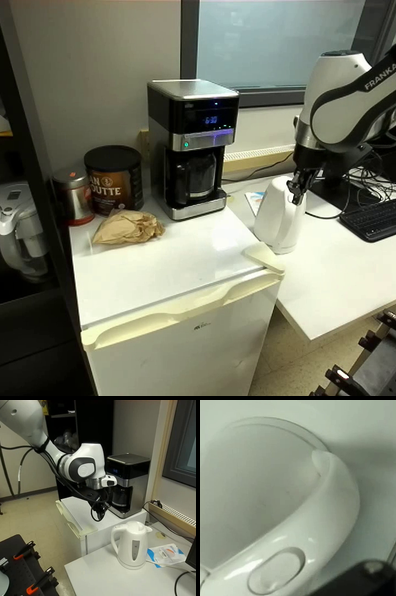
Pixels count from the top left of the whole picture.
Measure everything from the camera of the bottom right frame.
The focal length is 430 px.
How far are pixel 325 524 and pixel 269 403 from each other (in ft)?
0.742

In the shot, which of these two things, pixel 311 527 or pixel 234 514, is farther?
pixel 234 514

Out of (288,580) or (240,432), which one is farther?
(240,432)

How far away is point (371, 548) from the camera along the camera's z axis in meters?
0.472

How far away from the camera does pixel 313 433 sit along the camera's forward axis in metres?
0.436

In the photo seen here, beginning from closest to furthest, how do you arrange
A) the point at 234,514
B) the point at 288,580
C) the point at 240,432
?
the point at 288,580, the point at 234,514, the point at 240,432

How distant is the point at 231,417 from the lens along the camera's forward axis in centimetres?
45.1

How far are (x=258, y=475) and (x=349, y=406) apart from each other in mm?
148

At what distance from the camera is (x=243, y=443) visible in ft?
1.158

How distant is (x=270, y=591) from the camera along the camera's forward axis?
0.236 metres

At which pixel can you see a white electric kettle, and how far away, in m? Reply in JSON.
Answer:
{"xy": [220, 496], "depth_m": 0.287}

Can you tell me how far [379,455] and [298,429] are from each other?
0.280ft

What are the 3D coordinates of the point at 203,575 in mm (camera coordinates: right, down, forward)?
(-50, 41, 242)

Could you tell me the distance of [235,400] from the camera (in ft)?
1.453

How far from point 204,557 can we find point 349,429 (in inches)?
8.97

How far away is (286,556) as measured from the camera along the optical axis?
9.26 inches

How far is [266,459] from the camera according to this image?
336 mm

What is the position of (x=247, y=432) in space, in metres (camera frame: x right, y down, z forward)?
(-0.043, -0.058, 0.387)
